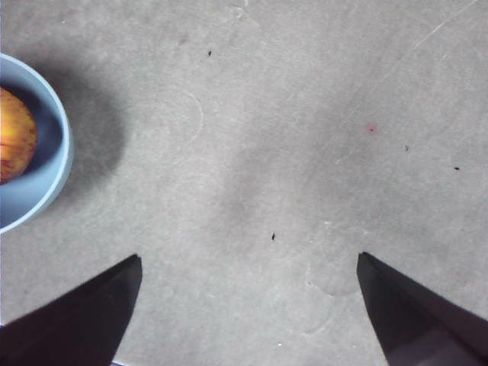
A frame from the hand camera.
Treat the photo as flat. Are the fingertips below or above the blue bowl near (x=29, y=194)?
below

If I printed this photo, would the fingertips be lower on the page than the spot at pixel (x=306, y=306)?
no

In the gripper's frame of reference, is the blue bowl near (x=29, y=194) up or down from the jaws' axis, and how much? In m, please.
0.025 metres down

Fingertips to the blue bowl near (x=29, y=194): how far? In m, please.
0.201 metres

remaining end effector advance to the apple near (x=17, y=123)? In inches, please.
4.4 inches

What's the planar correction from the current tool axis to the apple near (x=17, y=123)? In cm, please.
14.7 centimetres to the left and 2.8 centimetres up

